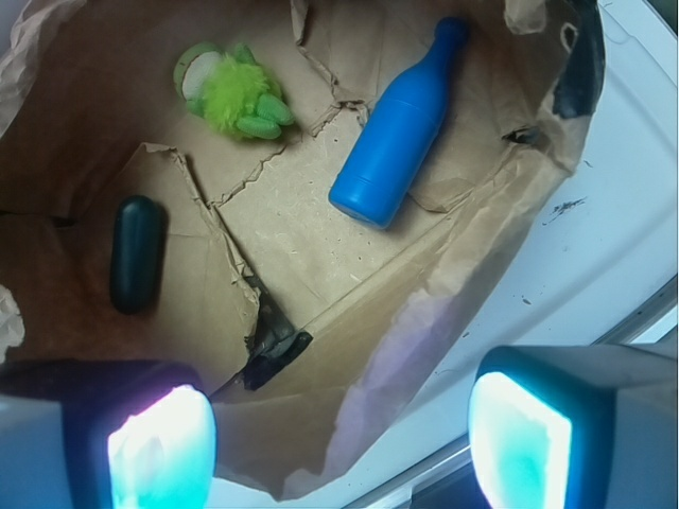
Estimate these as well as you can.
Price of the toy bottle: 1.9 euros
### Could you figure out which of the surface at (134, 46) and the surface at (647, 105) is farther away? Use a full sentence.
Of the surface at (134, 46) and the surface at (647, 105), the more distant from the viewpoint is the surface at (134, 46).

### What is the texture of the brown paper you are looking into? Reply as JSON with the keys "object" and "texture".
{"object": "brown paper", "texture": "creased and crumpled"}

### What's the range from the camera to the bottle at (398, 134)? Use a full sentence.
Looking through the camera, the bottle at (398, 134) is about 15.8 centimeters away.

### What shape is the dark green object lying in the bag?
It is a long capsule shape with rounded ends.

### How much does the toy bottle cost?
The toy bottle costs 1.9 euros.

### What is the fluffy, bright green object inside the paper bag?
A small plush toy

